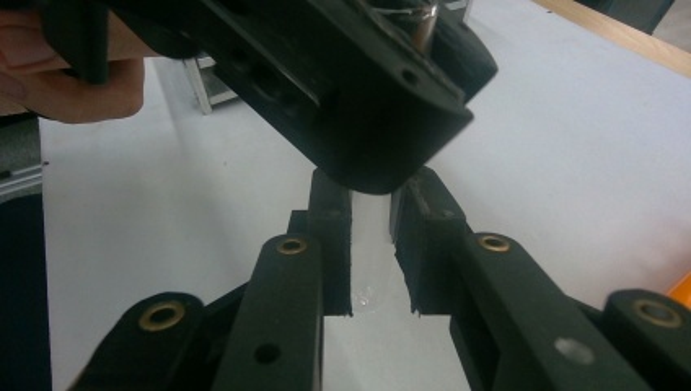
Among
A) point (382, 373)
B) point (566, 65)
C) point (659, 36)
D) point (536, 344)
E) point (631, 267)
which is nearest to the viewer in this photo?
point (536, 344)

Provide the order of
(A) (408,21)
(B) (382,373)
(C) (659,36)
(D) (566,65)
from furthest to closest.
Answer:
(C) (659,36)
(D) (566,65)
(B) (382,373)
(A) (408,21)

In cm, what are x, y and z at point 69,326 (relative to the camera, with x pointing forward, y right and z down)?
(16.5, -13.0, 6.2)

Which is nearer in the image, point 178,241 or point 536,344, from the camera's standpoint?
point 536,344

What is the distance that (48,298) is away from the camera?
18.2 cm

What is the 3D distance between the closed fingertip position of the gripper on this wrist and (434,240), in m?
0.037

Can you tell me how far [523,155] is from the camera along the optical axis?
0.246 m

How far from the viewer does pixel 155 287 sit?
0.586 ft

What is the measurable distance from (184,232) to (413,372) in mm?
141

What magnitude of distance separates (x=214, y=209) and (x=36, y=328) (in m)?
0.100

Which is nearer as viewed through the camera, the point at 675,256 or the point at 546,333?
the point at 546,333

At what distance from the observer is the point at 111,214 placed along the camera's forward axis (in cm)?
20.6

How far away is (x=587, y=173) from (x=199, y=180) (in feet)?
0.838

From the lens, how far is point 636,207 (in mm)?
219

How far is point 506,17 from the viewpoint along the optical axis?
0.378 m

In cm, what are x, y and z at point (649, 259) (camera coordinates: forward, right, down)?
(19.6, 17.0, 3.6)

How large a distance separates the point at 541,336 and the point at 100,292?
198 mm

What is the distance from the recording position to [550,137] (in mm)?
258

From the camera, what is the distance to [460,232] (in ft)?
0.255

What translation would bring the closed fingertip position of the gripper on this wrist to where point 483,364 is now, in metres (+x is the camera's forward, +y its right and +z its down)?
(-0.045, 0.018, 0.026)

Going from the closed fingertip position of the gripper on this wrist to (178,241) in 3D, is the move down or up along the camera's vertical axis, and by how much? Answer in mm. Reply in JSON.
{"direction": "down", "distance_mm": 19}

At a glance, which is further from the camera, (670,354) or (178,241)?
(178,241)

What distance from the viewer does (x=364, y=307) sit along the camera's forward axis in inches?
6.89

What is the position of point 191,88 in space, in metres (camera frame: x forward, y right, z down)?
(0.282, -0.123, -0.085)

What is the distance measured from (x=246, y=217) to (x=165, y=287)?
0.056 meters

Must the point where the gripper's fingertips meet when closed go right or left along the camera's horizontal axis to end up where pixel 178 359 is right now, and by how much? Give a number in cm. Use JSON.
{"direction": "left", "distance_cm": 3.2}

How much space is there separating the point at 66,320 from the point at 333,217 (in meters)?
0.168
